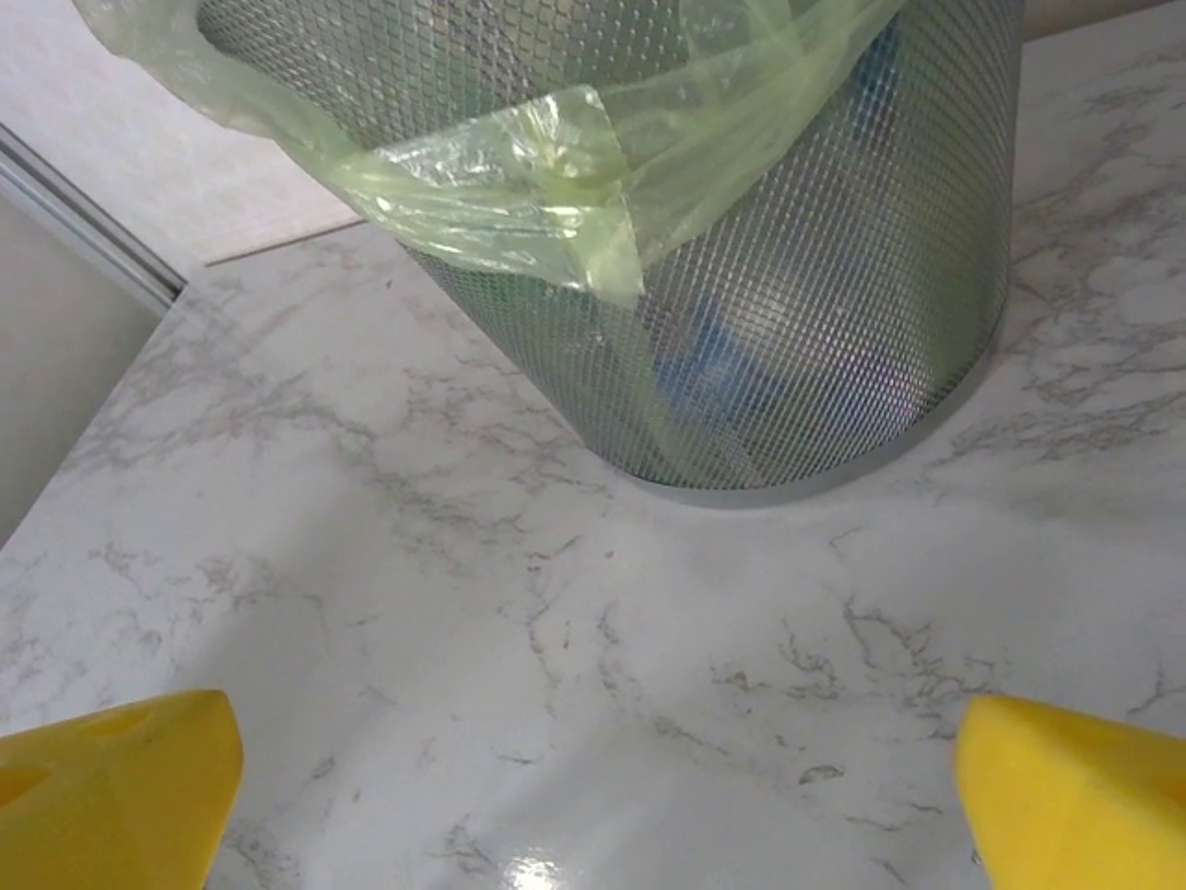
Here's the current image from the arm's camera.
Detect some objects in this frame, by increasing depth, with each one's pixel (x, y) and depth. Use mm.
- green plastic bag: [588, 188]; 162 mm
- metal mesh trash can: [834, 306]; 217 mm

